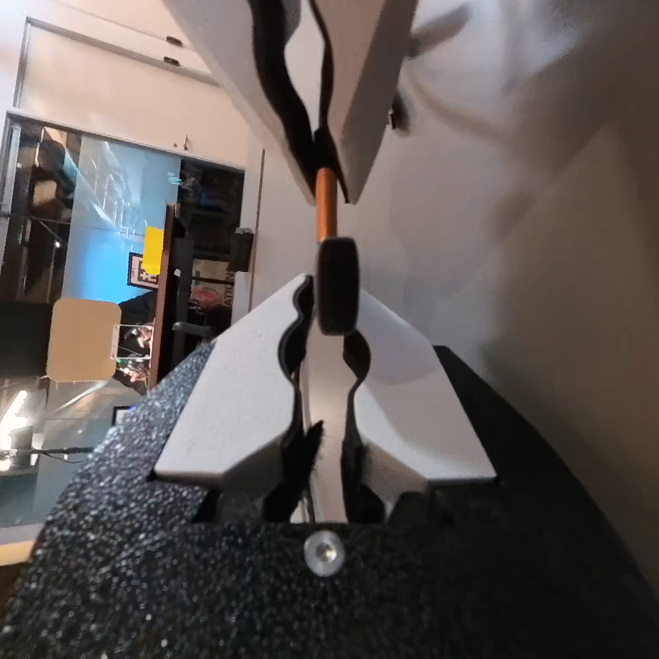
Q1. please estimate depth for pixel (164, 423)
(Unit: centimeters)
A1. 7.3 cm

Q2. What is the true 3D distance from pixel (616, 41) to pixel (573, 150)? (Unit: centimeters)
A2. 2.2 cm

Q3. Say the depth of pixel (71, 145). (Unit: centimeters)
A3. 326.9 cm

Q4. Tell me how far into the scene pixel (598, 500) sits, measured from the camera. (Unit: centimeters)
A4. 7.3 cm

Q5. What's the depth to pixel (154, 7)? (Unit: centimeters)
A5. 351.1 cm

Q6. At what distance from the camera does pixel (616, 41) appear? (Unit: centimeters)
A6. 7.4 cm

